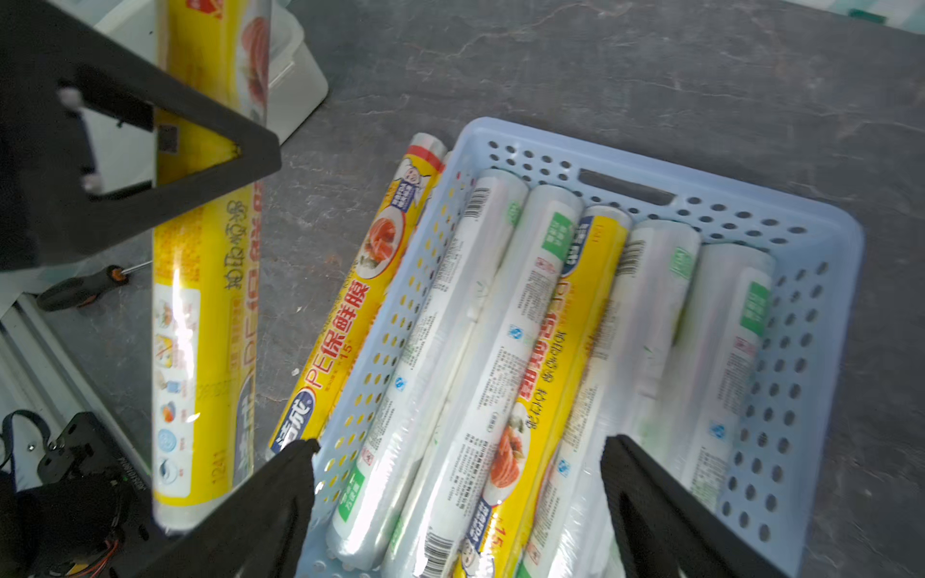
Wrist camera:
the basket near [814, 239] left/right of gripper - right
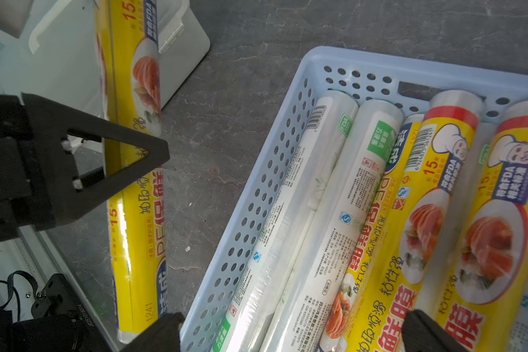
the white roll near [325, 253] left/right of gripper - right
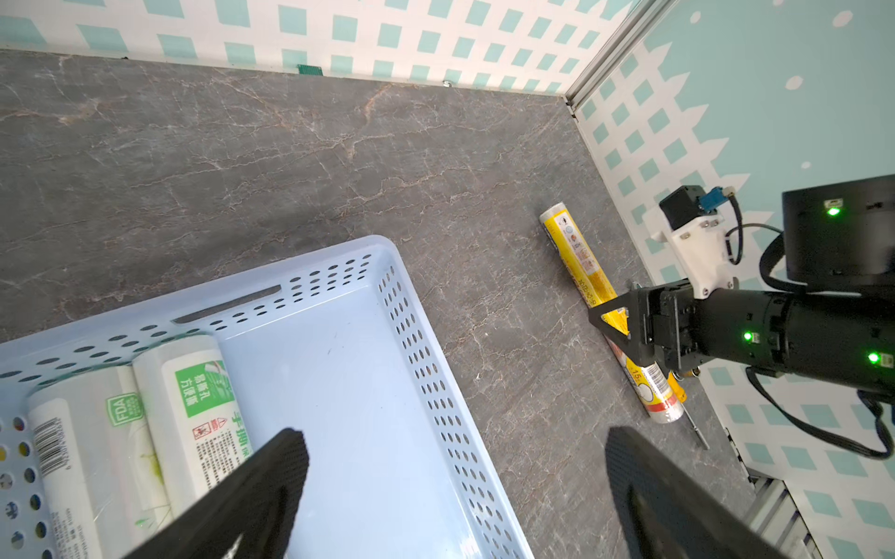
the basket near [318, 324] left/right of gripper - left
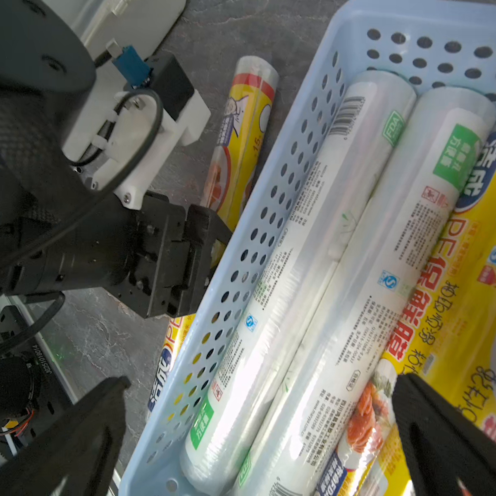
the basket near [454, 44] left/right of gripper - right
